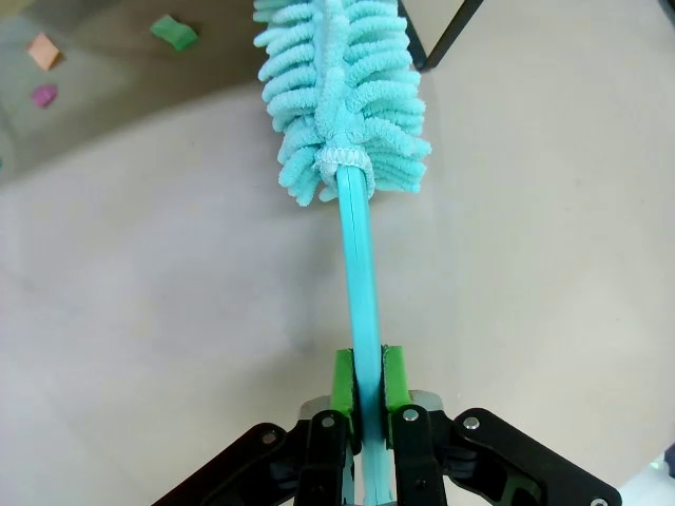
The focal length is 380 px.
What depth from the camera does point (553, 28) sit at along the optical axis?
0.256 m

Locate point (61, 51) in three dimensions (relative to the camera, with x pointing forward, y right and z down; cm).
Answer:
(20.0, -22.1, -16.9)

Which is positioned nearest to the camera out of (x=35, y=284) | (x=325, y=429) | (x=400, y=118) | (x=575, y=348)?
(x=325, y=429)

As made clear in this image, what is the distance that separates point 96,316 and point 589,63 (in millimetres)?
439

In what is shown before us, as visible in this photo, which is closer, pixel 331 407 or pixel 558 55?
pixel 331 407

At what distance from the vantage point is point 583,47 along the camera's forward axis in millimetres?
260

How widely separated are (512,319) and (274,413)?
6.61 inches

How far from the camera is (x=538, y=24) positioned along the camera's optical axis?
25.3cm

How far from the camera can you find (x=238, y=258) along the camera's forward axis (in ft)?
0.719

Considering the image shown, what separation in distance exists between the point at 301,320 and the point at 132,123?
16.9 centimetres

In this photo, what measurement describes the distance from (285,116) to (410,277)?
0.436 ft

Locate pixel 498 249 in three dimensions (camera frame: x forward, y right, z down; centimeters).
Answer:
(24.2, 10.2, -1.3)

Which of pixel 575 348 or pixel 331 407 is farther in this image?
pixel 575 348

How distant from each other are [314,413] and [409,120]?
108mm

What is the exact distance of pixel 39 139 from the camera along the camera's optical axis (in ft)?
0.652

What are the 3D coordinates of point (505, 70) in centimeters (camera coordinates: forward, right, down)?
(24.7, 12.1, -15.1)

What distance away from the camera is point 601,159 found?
0.846 feet

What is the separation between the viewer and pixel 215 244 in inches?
8.56

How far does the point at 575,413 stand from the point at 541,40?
31.0cm

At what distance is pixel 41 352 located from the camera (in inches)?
7.81

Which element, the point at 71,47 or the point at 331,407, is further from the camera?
the point at 71,47

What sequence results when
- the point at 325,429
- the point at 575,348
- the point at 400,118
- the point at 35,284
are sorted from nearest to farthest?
the point at 325,429 → the point at 400,118 → the point at 35,284 → the point at 575,348

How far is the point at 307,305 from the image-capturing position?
0.736ft
